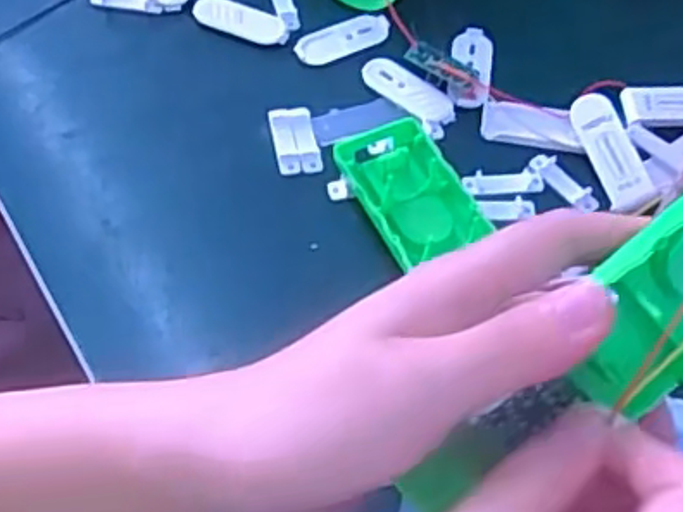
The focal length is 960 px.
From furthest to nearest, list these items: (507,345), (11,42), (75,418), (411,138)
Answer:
(11,42)
(411,138)
(75,418)
(507,345)

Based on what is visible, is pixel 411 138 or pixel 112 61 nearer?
pixel 411 138

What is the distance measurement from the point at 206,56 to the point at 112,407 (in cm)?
25.1

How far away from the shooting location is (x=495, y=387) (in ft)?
0.796

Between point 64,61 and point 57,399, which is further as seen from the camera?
point 64,61

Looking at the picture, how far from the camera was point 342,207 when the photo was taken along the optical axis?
1.432ft

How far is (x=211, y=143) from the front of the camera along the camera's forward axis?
455mm

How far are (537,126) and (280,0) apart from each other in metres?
0.151

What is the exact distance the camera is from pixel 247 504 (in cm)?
25.6

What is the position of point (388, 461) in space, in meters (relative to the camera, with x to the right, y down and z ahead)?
(0.012, 0.051, 0.243)

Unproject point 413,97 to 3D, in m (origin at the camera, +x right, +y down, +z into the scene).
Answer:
(0.035, -0.077, 0.460)

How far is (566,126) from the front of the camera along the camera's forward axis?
0.445m

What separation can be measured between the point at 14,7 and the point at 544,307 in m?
0.356

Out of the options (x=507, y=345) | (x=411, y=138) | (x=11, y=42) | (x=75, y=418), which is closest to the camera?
(x=507, y=345)

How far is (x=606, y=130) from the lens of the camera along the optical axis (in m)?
0.438

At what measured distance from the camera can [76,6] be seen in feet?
1.605

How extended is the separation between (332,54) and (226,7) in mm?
60

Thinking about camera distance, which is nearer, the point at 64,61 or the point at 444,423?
the point at 444,423

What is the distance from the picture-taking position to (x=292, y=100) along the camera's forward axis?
18.04 inches

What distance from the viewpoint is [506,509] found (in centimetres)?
23.5

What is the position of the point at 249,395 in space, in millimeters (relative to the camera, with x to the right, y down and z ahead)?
(-24, 36, 252)

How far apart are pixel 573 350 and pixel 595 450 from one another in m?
0.027

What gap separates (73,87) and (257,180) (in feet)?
0.353
